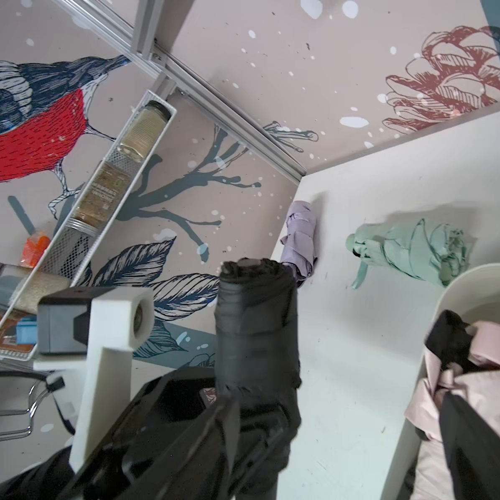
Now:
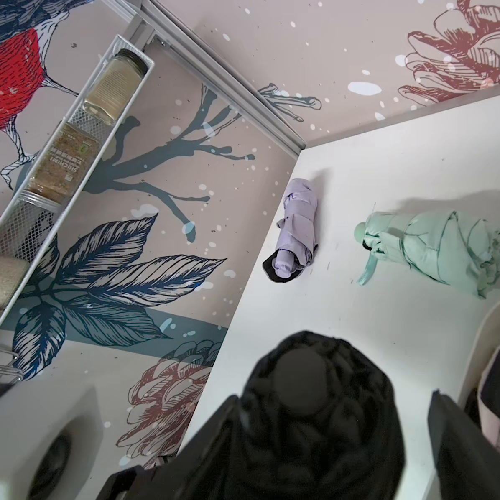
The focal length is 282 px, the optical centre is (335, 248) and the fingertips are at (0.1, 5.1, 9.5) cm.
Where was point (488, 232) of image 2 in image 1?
[446, 232]
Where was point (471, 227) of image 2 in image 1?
[434, 229]
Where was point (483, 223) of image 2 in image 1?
[444, 225]
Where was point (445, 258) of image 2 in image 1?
[414, 255]
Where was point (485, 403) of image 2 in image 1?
[429, 347]
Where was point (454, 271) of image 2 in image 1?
[422, 266]
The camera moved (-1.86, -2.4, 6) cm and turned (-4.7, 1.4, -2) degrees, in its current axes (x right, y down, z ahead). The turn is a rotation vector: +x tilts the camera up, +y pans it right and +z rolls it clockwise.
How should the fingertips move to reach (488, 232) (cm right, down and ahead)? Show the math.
In image 1: (446, 232)
Lens distortion: small
With the camera's turn undone = (446, 232) rotated by (4.7, -1.4, 2) degrees = (440, 213)
Shift in x = 440 − 488 = -48 px
Pixels from centre = 440 − 335 = 105 px
Depth = (focal length × move right − pixels from centre × move ahead) / shift = (282 × (-1.86) − 105 × 6) / (-48) = (-524.52 − 630) / (-48) = -1154.52 / (-48) = 24.1 cm
Right of the camera ≈ 13.1 cm
Down from the camera ≈ -1.2 cm
Offset = (right, down, depth) − fingertips = (13.1, -1.2, 24.1) − (0.1, 5.1, 9.5) = (13.0, -6.3, 14.6) cm
Between the fingers? no
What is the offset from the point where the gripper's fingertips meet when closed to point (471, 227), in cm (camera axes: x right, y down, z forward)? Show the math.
In image 1: (434, 229)
Lens distortion: small
With the camera's turn undone = (434, 229) rotated by (4.7, -1.4, 2) degrees = (428, 209)
Shift in x = 428 − 471 = -43 px
Pixels from centre = 428 − 335 = 93 px
Depth = (focal length × move right − pixels from centre × move ahead) / shift = (282 × (-1.86) − 93 × 6) / (-43) = (-524.52 − 558) / (-43) = -1082.52 / (-43) = 25.2 cm
Right of the camera ≈ 12.1 cm
Down from the camera ≈ -1.7 cm
Offset = (right, down, depth) − fingertips = (12.1, -1.7, 25.2) − (0.1, 5.1, 9.5) = (12.0, -6.8, 15.7) cm
Between the fingers? no
